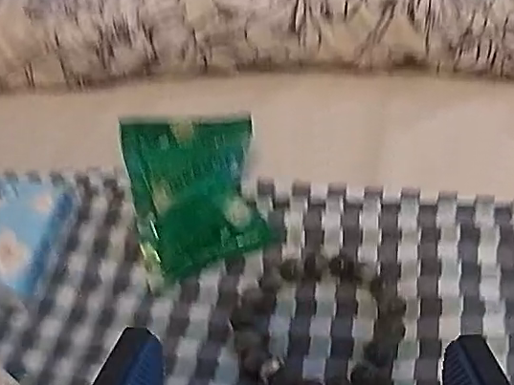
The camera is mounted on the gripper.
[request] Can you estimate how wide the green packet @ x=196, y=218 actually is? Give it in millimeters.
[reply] That'd be about 56 mm.
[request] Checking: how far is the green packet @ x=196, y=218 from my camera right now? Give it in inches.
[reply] I'd say 11.1 in.
